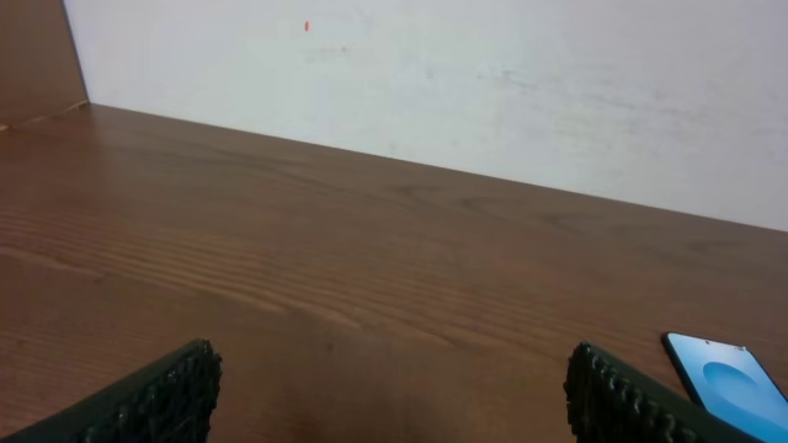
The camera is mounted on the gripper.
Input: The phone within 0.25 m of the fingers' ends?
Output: Nope
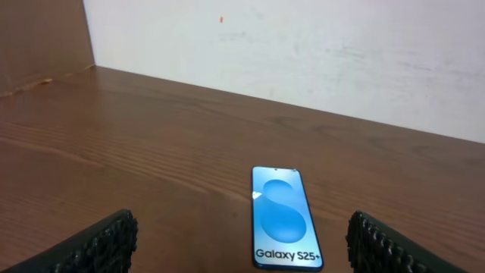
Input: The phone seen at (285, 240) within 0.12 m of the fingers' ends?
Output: Nope
